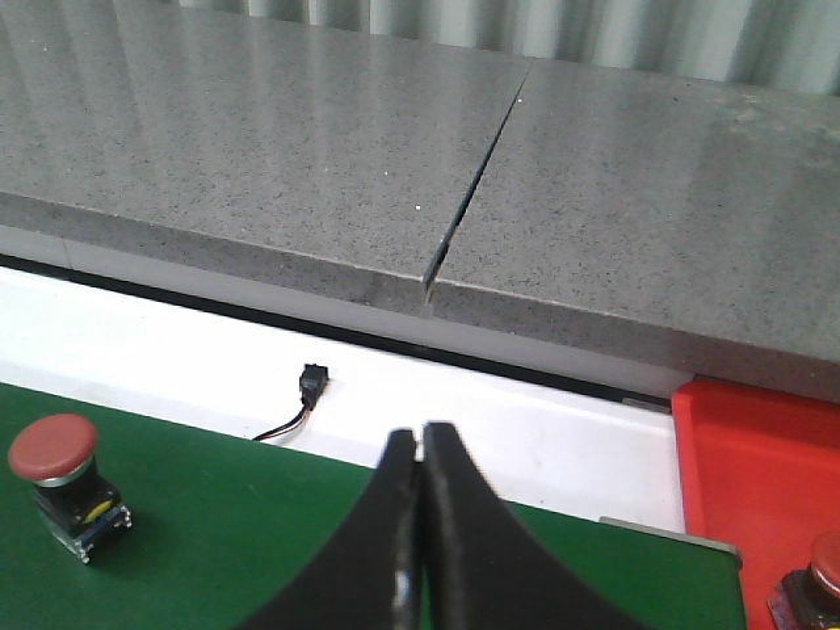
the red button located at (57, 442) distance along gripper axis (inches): 6.4
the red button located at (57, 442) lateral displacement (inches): left 6.8
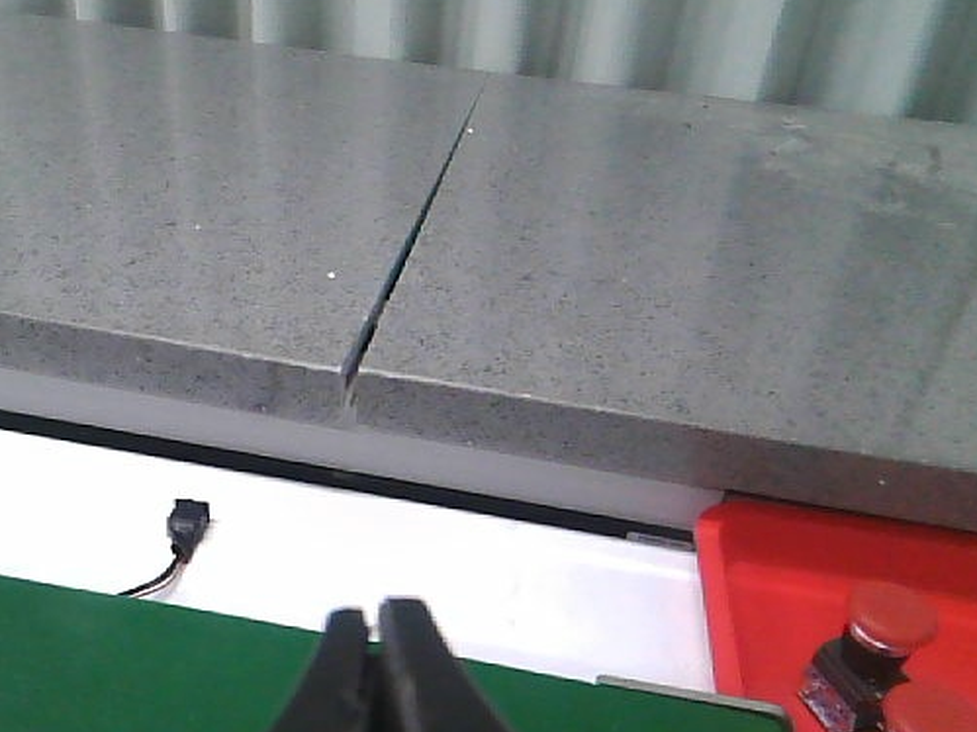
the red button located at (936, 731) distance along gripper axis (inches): 8.7
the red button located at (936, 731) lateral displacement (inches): right 8.7
